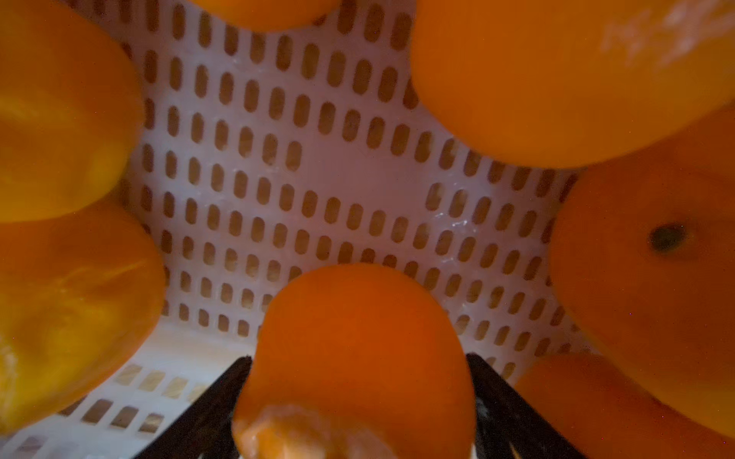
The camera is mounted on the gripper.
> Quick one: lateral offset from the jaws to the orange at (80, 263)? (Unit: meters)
left by 0.088m
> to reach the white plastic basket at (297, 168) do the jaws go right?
nope
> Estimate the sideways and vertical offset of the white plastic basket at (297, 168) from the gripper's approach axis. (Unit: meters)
left by 0.026m / up by 0.061m
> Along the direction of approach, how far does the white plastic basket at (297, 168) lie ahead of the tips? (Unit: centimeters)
3.7cm
